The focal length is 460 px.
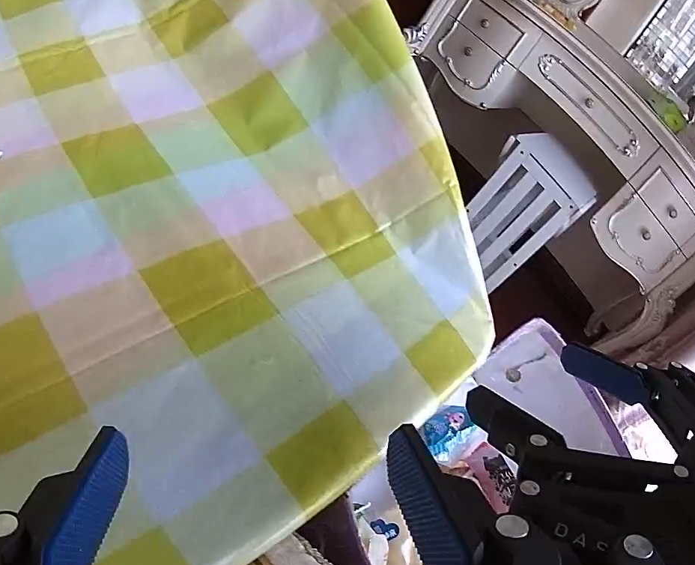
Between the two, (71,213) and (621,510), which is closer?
(621,510)

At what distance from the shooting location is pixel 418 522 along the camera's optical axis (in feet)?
0.296

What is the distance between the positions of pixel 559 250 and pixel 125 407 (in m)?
1.841

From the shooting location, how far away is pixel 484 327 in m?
0.331

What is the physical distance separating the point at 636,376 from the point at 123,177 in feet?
1.002

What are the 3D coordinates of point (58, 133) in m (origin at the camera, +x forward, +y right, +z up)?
(0.241, -0.178, 0.100)

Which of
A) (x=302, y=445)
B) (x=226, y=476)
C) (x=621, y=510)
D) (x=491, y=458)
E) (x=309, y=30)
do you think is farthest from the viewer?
(x=491, y=458)

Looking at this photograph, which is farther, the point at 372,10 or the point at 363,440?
the point at 372,10

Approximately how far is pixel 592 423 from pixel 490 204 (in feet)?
2.871

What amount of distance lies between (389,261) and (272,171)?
0.101 m

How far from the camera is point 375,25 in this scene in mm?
305

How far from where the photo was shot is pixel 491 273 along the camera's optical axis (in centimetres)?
129.3

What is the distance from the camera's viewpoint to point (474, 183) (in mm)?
1814

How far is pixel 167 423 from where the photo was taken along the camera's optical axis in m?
0.180

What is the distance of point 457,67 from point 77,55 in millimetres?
1245

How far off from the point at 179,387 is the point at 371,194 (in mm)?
198

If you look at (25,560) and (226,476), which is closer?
(25,560)

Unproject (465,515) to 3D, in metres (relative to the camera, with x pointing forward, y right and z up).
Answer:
(0.080, 0.025, -0.044)

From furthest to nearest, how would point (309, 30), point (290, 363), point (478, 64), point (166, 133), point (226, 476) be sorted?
point (478, 64), point (309, 30), point (166, 133), point (290, 363), point (226, 476)

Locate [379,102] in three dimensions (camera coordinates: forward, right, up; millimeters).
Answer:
(317, 27, 130)

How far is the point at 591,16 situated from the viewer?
2.659m

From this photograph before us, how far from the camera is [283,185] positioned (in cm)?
30.8

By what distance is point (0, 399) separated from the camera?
5.73 inches
